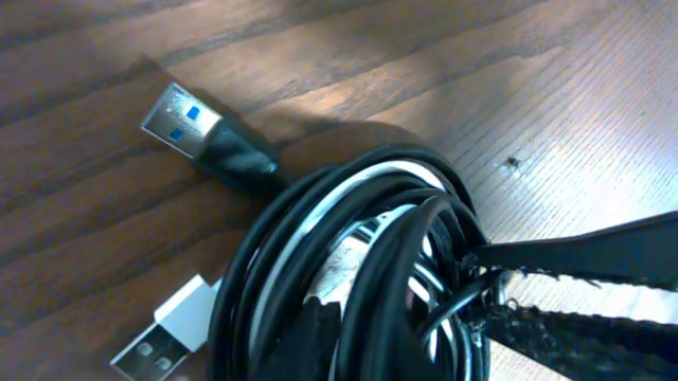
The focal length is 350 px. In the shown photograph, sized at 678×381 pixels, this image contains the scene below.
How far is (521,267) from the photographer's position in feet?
0.310

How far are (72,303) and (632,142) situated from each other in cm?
27.4

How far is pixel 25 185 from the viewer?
0.069m

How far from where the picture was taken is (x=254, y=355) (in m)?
0.079

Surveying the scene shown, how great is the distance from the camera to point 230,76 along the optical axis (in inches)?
3.44

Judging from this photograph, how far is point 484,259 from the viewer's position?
101mm

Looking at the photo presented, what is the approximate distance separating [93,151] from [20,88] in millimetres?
17

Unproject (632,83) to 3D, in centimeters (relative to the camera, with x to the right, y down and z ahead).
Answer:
(16.9, -6.3, 19.8)

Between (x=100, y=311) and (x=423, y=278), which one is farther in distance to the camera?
(x=423, y=278)

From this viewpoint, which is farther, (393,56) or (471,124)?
(471,124)

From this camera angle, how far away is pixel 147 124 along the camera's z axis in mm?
79

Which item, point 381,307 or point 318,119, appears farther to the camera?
point 318,119

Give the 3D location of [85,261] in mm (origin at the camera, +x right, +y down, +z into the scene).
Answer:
(-57, 16, 76)

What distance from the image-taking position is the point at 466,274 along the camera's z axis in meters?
0.106

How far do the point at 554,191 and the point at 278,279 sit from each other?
14.8 centimetres

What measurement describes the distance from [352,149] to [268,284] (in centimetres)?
4.8

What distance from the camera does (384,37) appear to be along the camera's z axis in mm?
109
